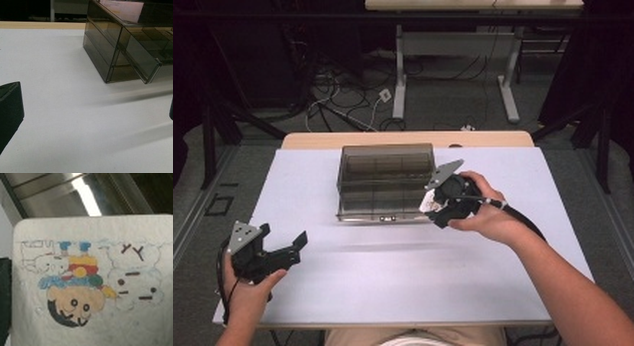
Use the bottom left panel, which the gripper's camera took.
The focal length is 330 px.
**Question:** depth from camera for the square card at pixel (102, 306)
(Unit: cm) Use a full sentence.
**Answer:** The camera's distance to the square card at pixel (102, 306) comes out to 9.1cm.

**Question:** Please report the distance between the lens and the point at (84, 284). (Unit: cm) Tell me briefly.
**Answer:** From the lens, the point at (84, 284) is about 9.2cm away.

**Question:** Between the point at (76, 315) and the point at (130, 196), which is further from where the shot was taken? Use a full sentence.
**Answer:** Out of the point at (130, 196) and the point at (76, 315), the one further from the camera is the point at (130, 196).

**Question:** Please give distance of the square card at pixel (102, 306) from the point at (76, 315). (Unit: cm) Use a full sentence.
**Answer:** The 3D distance between the square card at pixel (102, 306) and the point at (76, 315) comes to 0.7cm.

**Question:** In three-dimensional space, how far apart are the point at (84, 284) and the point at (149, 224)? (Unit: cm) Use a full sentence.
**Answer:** From the point at (84, 284) to the point at (149, 224) it is 2.6cm.

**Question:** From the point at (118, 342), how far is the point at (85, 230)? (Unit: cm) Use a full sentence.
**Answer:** The point at (118, 342) and the point at (85, 230) sit about 3.3cm from each other.

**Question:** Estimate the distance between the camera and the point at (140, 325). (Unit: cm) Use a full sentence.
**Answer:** Seen from the camera, the point at (140, 325) lies at a depth of 9.0cm.

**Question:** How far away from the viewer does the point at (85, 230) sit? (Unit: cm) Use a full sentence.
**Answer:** The camera sees the point at (85, 230) at a depth of 9.5cm.

